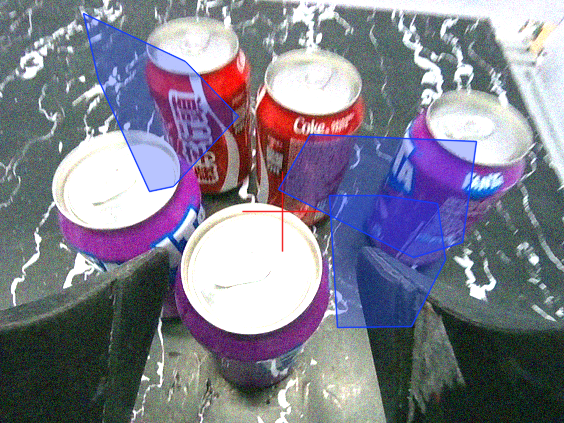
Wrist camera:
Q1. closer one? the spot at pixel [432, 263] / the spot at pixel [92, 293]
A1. The spot at pixel [92, 293]

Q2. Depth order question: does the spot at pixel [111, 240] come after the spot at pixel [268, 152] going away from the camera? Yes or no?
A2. No

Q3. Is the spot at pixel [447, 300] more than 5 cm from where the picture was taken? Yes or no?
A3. Yes

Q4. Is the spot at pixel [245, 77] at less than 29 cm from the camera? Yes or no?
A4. Yes

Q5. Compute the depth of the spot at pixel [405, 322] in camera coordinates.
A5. 9.7 cm

